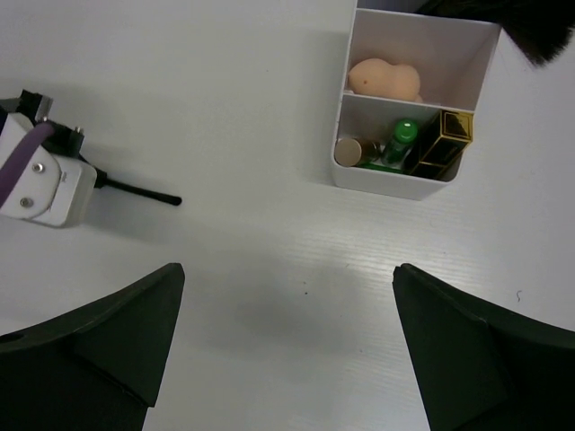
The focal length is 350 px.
### Could you check whether the gripper is right or left of the box @ (450,51) in this image?
A. right
B. left
B.

### Does the box @ (450,51) appear to the left or to the right of the brush @ (540,26) in the frame?
A. right
B. left
B.

### Would the gripper's fingertips stop short of the box @ (450,51) on a forward move of 0.081 metres?
A. Yes
B. No
A.

